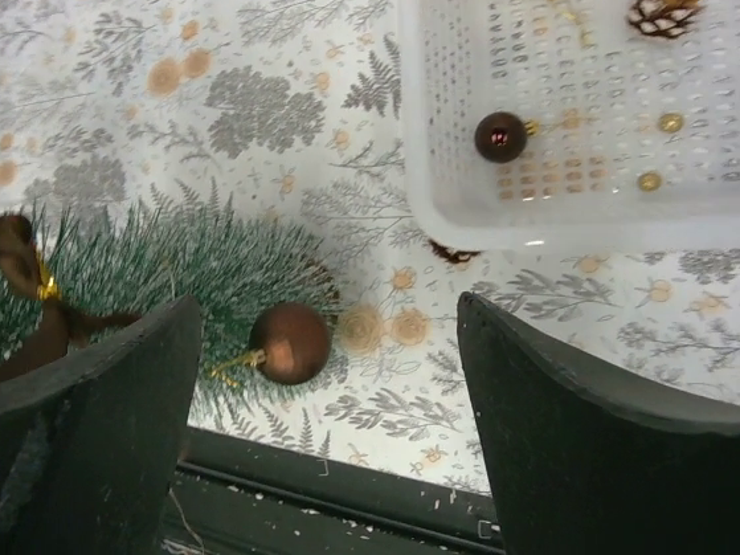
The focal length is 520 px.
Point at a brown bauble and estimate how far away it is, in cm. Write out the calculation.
Position in the image: (293, 335)
Edges: (272, 306), (308, 379)
Apparent size = √((308 - 272)² + (379 - 306)²) = 81 px
Actual size ≈ 4.5 cm
Depth = focal length × actual size / apparent size = 520 × 4.5 / 81 = 28.9 cm
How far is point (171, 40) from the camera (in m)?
0.533
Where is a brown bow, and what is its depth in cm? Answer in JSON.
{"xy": [4, 236], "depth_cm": 17.3}
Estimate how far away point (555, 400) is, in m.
0.084
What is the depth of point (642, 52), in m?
0.366
